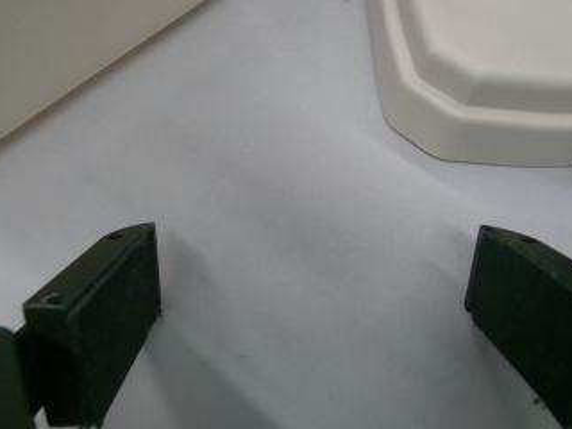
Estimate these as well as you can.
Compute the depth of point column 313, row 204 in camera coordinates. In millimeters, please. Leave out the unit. 114
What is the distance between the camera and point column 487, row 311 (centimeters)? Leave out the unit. 8.0
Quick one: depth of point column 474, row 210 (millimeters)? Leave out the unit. 114
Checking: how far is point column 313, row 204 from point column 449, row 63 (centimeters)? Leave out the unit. 5.3
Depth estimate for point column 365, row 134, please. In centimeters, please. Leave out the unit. 12.7
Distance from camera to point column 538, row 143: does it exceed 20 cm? no
